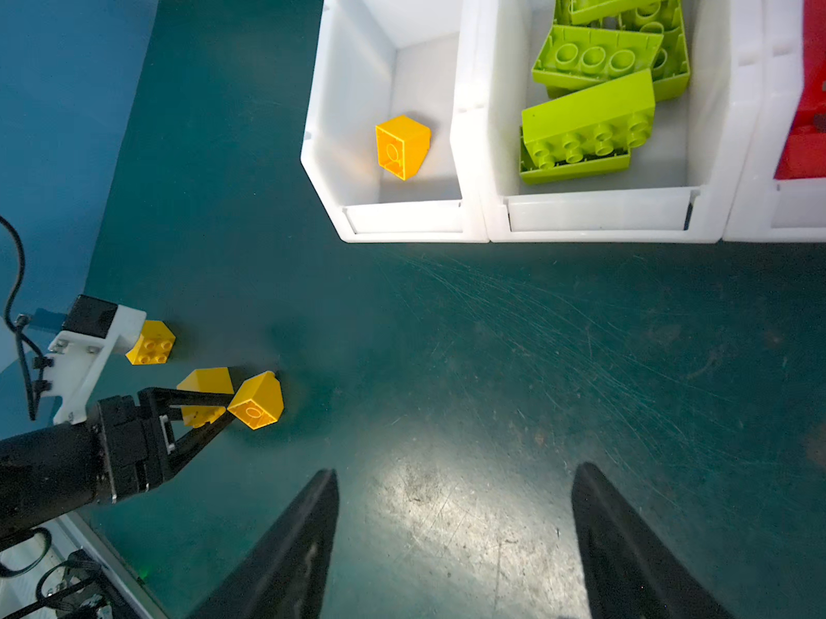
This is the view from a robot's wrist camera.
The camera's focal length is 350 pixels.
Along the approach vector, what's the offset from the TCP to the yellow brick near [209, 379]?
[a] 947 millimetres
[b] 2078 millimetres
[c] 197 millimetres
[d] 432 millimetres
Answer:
c
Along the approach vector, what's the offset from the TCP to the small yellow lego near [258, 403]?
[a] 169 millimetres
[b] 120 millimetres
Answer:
a
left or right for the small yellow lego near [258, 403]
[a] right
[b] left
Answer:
b
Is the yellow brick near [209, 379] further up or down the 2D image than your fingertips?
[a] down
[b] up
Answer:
b
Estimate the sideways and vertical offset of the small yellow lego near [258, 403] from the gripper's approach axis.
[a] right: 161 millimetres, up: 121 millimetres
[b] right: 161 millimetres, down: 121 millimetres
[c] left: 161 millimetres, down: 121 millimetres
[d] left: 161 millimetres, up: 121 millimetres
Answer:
c
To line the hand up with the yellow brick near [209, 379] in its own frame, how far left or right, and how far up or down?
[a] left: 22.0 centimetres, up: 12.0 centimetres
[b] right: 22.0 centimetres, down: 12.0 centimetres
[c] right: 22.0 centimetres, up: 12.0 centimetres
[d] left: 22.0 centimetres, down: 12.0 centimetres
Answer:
d
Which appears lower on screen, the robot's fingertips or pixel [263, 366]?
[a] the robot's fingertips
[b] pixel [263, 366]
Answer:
a
